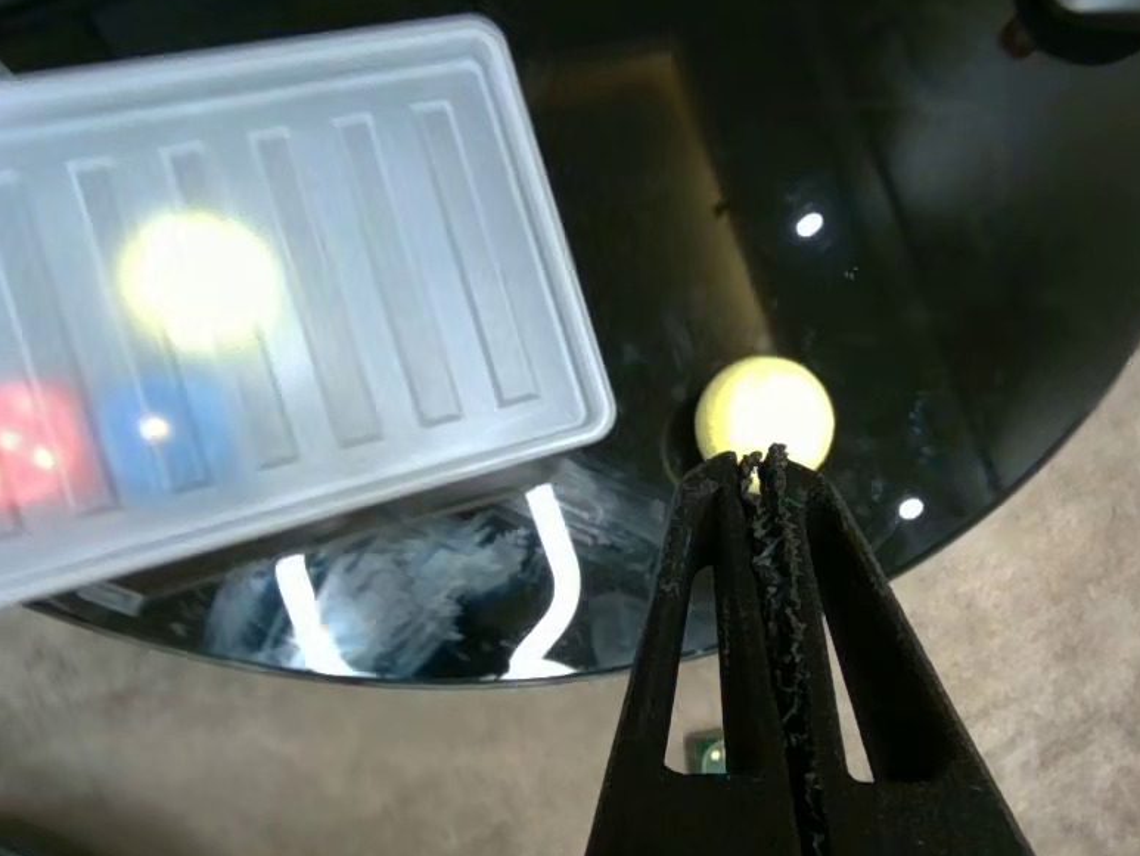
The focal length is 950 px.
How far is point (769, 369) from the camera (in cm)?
43.3
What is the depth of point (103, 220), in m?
0.35
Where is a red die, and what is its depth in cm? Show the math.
Location: (9, 440)
Endpoints: (1, 385), (27, 506)
Size in pixels = √((27 - 1)² + (506 - 385)²) = 124 px
Real size ≈ 4.5 cm
Depth = focal length × real size / size in pixels = 950 × 4.5 / 124 = 34.5 cm
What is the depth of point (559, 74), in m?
0.47
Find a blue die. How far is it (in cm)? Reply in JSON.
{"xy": [165, 430], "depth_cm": 35.8}
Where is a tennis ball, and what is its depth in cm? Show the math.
Location: (198, 278)
Endpoints: (199, 210), (199, 353)
Size in pixels = 353 - 210 = 143 px
Real size ≈ 5.6 cm
Depth = focal length × real size / size in pixels = 950 × 5.6 / 143 = 37.2 cm
